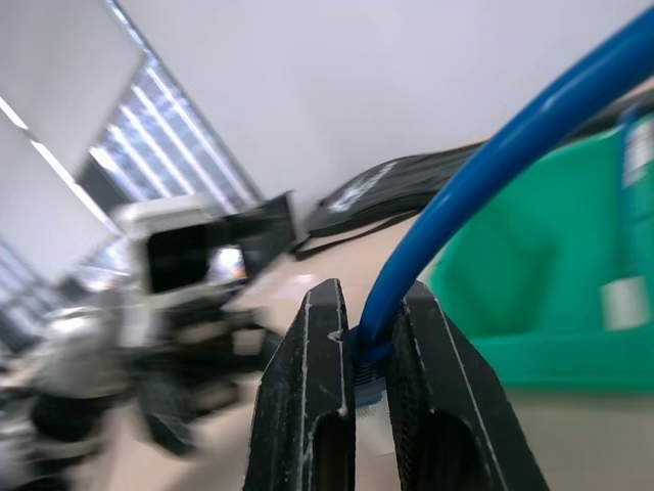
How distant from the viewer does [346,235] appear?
26.50 inches

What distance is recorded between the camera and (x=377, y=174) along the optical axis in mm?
713

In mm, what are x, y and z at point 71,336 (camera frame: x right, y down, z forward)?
(-177, 65, 283)

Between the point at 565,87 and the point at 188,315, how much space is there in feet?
0.664

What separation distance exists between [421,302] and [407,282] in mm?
11

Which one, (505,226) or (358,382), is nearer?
(358,382)

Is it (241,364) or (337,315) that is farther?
(241,364)

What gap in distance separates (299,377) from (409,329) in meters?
0.021

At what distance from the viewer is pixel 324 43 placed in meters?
0.830

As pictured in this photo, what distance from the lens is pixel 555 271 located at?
27.6cm

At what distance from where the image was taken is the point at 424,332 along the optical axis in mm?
69

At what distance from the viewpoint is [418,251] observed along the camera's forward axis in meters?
0.064

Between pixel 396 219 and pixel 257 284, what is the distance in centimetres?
31.1

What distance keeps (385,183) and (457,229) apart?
607 millimetres

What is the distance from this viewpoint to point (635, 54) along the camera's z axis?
4.8 cm

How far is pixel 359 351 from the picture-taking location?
0.078m

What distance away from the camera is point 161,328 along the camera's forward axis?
210 mm

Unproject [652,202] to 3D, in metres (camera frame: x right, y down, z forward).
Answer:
(0.164, -0.021, 0.197)

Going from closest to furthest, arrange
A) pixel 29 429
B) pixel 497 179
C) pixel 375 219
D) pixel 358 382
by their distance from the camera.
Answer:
pixel 497 179 → pixel 358 382 → pixel 29 429 → pixel 375 219

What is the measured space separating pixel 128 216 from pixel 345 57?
2.386 ft

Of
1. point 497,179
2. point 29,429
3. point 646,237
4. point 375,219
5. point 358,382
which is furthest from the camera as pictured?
point 375,219

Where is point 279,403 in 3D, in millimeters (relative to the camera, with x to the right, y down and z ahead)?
(-6, 24, 60)

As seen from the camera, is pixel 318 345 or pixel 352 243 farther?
pixel 352 243
